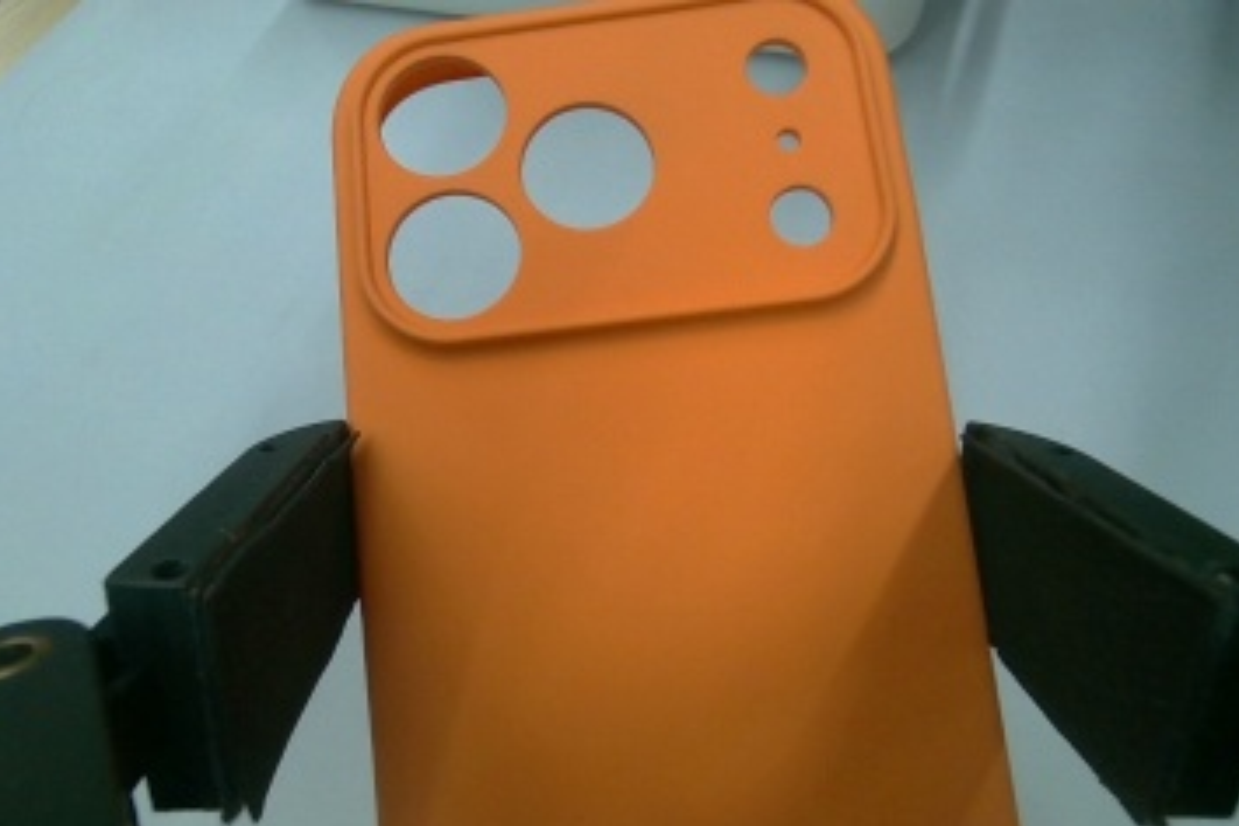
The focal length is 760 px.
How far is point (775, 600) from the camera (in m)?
0.08
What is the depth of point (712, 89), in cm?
8.9
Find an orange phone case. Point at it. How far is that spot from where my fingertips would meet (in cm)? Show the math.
Where the fingertips would meet: pixel (636, 470), depth ≈ 11.4 cm
Orange phone case: pixel (677, 642), depth ≈ 8.2 cm
Ahead = object depth - fingertip depth = 8.2 - 11.4 = -3.2 cm
Right of the fingertips ≈ 0.2 cm
Down from the fingertips ≈ 1.7 cm
Distance = sqrt(ahead^2 + right^2 + down^2) = sqrt((-3.2)^2 + 0.2^2 + 1.7^2) = 3.6 cm
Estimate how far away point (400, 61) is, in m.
0.09
